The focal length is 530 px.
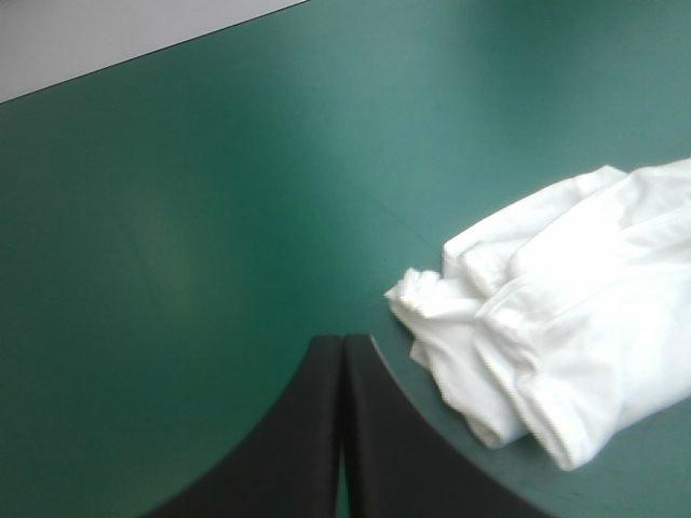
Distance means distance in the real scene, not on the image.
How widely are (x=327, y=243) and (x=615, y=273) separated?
0.221 metres

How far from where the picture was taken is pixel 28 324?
0.472 metres

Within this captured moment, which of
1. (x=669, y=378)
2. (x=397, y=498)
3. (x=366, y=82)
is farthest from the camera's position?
(x=366, y=82)

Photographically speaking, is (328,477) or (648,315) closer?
(328,477)

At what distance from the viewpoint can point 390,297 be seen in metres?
0.413

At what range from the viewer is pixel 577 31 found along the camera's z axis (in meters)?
0.492

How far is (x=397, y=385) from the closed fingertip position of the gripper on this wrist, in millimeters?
28

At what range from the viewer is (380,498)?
0.062 meters

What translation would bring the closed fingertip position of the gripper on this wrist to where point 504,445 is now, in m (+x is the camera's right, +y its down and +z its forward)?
(0.109, 0.113, 0.244)

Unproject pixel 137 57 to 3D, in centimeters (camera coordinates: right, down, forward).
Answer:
(-21.7, -18.7, 57.5)

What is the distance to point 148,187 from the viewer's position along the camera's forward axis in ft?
1.662

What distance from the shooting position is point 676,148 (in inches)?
16.98

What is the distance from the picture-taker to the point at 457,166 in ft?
1.506

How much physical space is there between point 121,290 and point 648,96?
479mm

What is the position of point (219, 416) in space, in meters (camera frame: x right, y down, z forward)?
(-0.093, 0.140, 0.410)

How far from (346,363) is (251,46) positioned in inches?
20.17

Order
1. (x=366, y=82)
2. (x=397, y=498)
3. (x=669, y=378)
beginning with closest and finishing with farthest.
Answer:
(x=397, y=498) < (x=669, y=378) < (x=366, y=82)

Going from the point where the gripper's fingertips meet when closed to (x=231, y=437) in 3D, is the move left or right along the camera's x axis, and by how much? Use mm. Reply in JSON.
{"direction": "left", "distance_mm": 83}

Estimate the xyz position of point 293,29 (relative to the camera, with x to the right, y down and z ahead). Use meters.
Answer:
(-0.049, -0.210, 0.554)

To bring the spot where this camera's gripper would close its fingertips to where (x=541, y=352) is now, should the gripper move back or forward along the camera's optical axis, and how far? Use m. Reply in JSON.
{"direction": "forward", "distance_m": 0.263}

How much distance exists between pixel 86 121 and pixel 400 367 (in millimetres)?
404

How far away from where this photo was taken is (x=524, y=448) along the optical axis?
1.194 ft

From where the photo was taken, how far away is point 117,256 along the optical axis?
0.483m

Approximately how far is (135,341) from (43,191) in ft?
0.636

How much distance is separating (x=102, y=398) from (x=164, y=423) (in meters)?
0.060

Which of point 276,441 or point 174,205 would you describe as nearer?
point 276,441

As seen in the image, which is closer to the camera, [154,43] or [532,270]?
[532,270]
